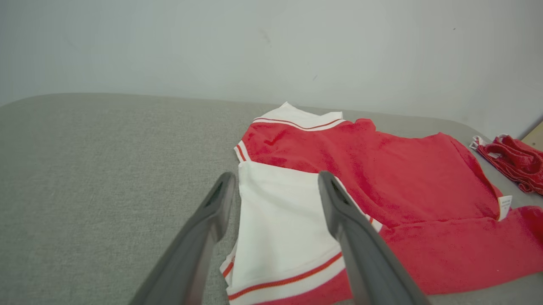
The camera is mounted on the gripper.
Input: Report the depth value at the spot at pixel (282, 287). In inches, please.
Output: 5.9 in
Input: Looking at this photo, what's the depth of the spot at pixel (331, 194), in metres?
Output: 0.084 m
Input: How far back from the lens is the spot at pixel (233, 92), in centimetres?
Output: 57.6 cm
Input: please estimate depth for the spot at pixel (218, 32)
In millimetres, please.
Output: 475 mm
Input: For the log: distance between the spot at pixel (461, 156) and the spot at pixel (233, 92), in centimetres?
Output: 51.3 cm
